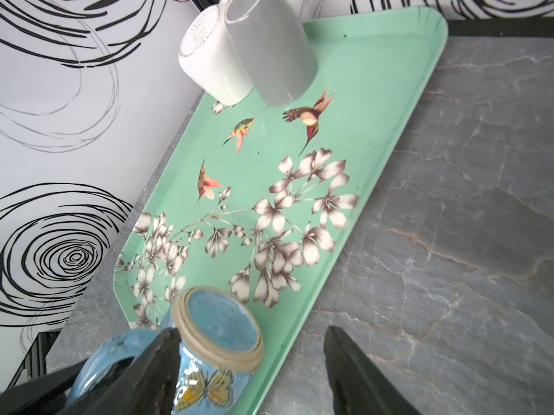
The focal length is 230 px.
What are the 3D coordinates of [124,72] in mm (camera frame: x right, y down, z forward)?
(-272, -224, 382)

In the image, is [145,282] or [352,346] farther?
[145,282]

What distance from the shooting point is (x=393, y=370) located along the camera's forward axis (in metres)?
0.178

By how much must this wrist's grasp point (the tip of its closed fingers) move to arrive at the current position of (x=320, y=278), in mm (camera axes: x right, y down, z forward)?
(50, 10, 123)

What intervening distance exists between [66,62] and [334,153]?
16.64 inches

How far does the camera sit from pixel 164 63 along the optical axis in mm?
420

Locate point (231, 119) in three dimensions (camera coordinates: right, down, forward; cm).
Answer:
(-7.1, -12.5, 34.5)

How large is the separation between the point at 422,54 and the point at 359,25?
8.1 centimetres

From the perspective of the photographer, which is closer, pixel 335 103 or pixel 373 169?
pixel 373 169

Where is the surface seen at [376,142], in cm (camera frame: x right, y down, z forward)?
(9.1, -5.7, 23.0)

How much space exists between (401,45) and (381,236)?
18.4 cm

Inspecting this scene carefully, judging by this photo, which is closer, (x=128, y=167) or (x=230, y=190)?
(x=230, y=190)

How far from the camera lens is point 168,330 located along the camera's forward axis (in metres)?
0.084

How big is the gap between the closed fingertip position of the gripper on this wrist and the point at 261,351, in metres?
0.114

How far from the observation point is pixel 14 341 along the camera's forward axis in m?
0.425

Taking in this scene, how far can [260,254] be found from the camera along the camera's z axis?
0.252 meters

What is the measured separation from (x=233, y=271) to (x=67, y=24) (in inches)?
16.53

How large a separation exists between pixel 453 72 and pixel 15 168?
58.7 cm

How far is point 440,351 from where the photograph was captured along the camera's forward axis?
0.170 meters

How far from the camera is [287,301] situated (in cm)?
22.4

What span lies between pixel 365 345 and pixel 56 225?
536 mm

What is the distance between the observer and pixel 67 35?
31.4 cm

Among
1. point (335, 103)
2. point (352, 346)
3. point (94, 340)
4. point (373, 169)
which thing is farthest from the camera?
point (94, 340)

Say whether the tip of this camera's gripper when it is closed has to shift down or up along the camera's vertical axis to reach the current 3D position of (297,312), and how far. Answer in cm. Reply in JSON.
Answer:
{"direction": "down", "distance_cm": 4.0}

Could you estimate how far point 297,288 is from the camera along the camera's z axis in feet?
0.734

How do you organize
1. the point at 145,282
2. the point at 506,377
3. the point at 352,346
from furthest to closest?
the point at 145,282
the point at 506,377
the point at 352,346

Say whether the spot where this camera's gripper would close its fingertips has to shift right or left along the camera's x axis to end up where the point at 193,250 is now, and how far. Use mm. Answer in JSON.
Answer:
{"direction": "left", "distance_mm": 101}
